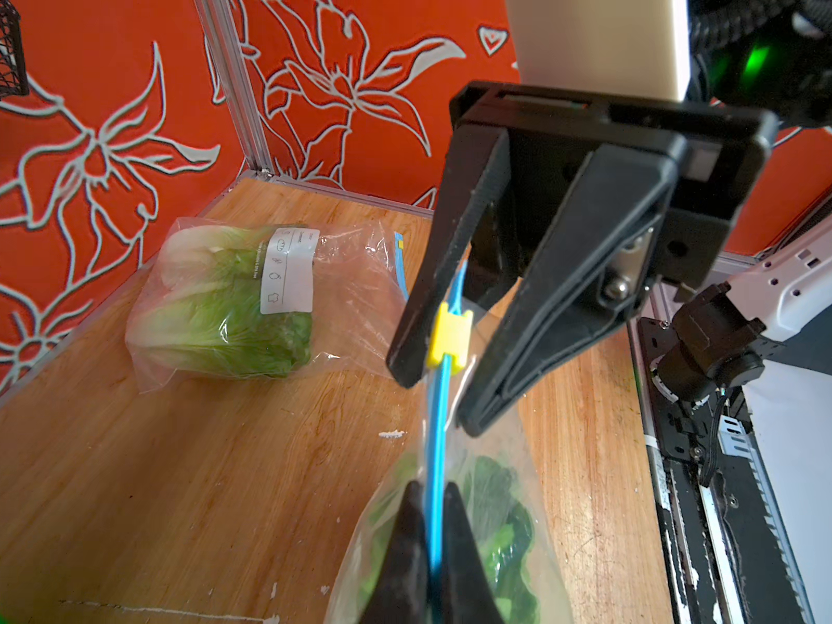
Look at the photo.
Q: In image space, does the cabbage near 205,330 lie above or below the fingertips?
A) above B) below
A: A)
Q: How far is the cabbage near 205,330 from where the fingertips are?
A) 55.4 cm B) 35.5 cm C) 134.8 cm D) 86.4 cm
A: B)
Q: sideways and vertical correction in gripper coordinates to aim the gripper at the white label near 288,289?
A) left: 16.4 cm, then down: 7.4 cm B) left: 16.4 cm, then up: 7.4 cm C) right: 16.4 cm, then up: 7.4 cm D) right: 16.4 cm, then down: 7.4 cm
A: A)
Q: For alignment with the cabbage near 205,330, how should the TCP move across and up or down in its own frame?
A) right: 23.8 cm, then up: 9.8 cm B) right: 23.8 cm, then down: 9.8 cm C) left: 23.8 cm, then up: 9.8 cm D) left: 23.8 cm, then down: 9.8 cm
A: D)
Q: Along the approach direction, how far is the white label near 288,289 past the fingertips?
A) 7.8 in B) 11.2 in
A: B)
